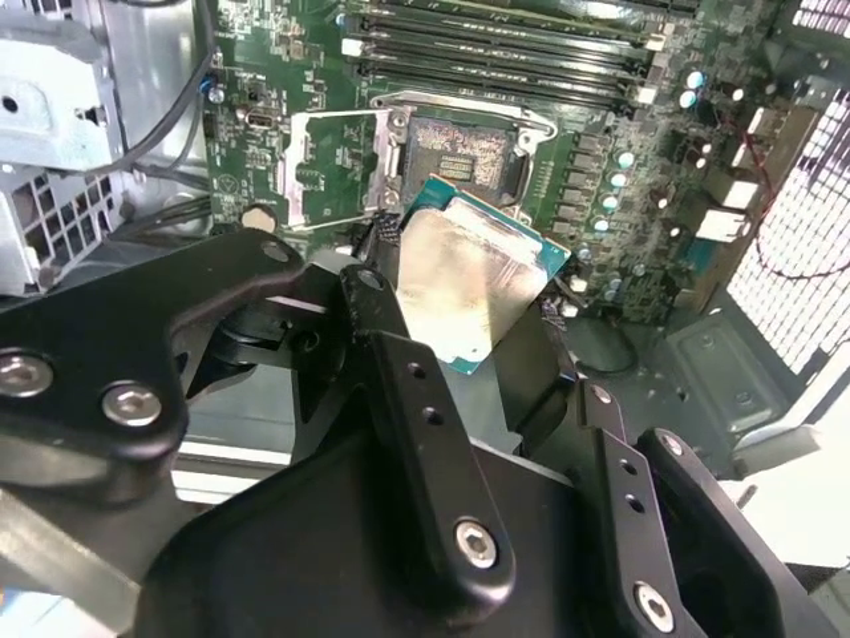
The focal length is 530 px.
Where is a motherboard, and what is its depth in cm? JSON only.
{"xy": [574, 113], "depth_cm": 28.3}
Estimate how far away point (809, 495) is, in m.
0.237
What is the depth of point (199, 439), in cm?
22.7
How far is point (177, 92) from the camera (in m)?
0.295
